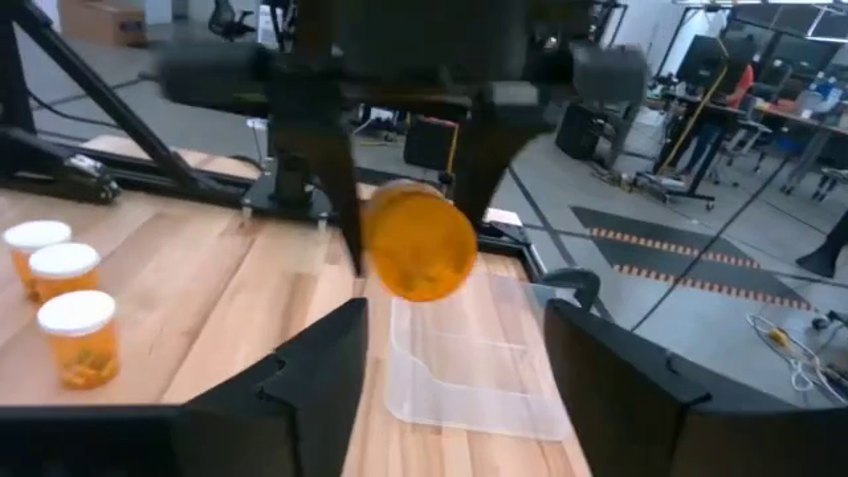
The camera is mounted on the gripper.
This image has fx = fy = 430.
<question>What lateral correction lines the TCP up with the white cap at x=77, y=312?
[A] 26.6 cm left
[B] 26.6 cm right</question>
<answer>[A] 26.6 cm left</answer>
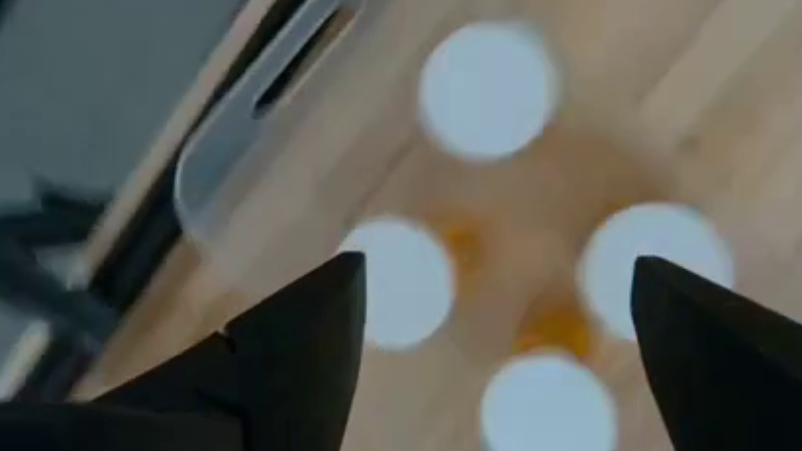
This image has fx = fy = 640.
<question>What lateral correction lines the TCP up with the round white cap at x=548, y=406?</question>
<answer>2.0 cm right</answer>
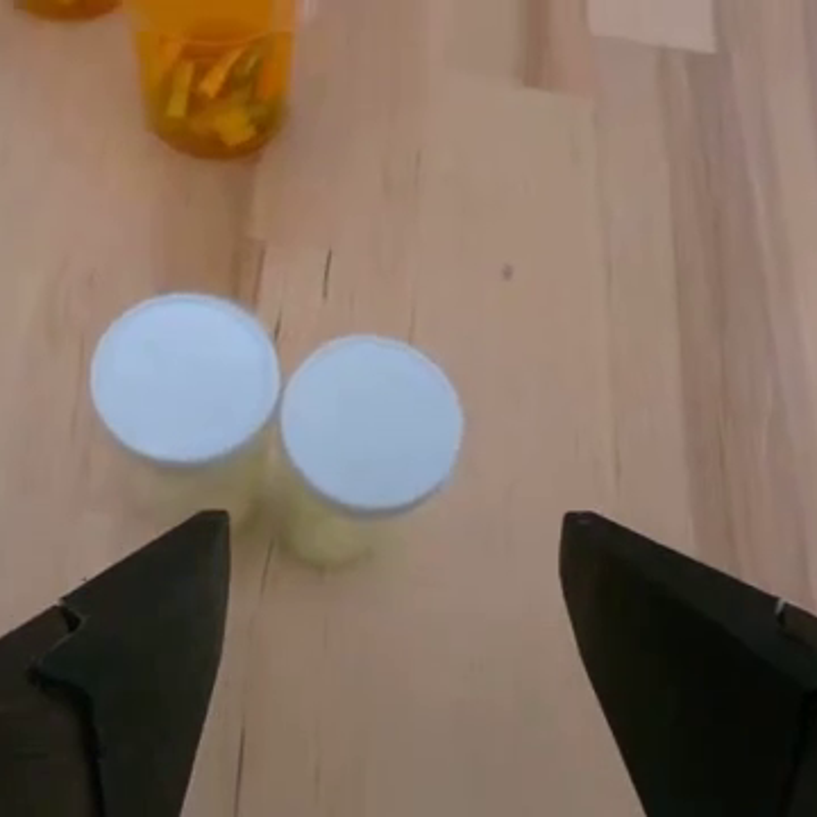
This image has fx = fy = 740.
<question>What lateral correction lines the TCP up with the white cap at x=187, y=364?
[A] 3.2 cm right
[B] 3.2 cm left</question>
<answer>[B] 3.2 cm left</answer>
